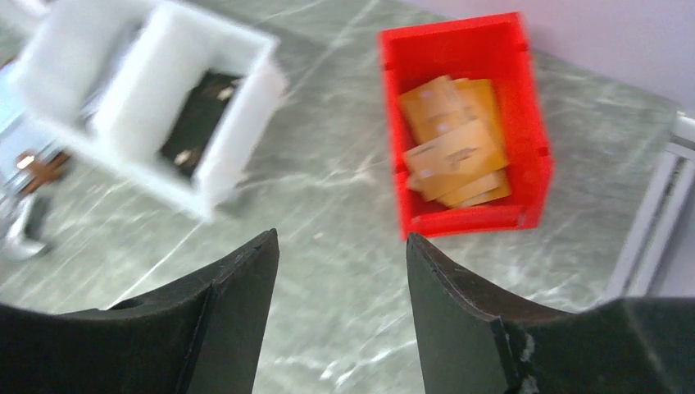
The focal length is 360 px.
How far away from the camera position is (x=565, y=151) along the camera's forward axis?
34.8 cm

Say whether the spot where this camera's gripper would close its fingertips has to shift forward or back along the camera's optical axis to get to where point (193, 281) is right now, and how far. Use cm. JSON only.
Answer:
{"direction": "back", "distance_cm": 5.9}

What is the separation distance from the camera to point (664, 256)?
33.8cm

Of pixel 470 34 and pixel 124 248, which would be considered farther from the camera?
pixel 124 248

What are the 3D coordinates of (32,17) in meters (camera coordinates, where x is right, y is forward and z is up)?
(-0.342, 0.376, 0.189)

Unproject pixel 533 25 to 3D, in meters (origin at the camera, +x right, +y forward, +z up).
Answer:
(0.175, 0.343, 0.165)

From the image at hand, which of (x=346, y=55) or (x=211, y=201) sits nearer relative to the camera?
(x=211, y=201)

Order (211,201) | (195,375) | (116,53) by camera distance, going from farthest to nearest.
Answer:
(116,53) > (211,201) > (195,375)

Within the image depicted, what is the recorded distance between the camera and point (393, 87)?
296 millimetres

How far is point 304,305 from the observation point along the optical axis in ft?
1.164

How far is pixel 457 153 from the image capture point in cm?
34.8

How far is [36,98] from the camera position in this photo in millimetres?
370

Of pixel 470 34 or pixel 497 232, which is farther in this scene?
pixel 497 232

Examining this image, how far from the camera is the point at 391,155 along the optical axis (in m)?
0.369

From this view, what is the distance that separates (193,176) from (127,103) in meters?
0.092

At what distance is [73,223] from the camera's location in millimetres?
402

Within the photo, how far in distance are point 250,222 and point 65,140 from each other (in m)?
0.219

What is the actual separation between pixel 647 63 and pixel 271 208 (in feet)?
1.251

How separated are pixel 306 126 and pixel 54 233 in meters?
0.316

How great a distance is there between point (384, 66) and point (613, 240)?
0.871 feet

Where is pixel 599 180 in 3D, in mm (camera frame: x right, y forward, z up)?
(237, 340, 14)

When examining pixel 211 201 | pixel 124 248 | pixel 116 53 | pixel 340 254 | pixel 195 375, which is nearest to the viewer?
pixel 195 375

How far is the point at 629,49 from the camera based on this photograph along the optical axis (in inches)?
12.38

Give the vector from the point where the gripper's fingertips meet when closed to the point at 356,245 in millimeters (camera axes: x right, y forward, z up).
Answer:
(8, 209, -31)

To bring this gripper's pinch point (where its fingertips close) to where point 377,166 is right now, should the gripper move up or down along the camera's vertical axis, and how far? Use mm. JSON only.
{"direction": "up", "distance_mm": 49}

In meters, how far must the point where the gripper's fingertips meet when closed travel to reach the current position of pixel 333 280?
0.217

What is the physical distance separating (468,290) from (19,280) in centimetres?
52.0
